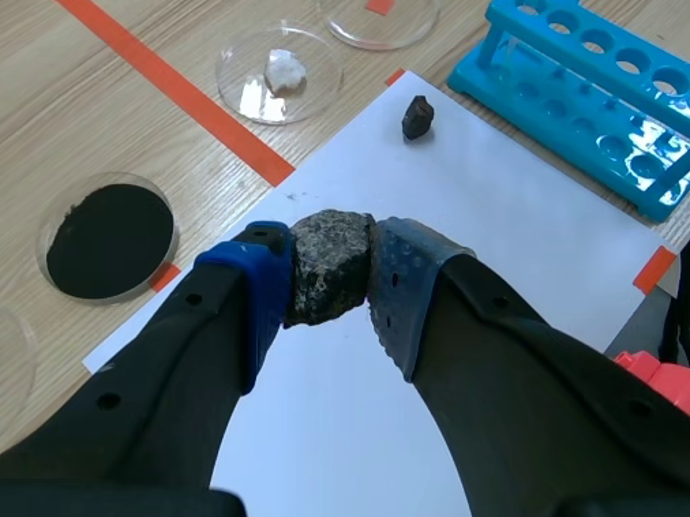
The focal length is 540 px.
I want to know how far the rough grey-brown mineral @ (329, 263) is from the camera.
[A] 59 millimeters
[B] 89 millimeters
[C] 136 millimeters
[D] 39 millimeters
[C] 136 millimeters
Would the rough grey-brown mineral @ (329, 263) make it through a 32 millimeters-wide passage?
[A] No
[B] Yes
[B] Yes
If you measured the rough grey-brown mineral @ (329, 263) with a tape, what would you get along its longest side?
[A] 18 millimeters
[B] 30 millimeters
[B] 30 millimeters
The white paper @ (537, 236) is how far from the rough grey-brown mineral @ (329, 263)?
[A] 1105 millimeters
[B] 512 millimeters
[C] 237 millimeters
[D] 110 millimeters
[C] 237 millimeters
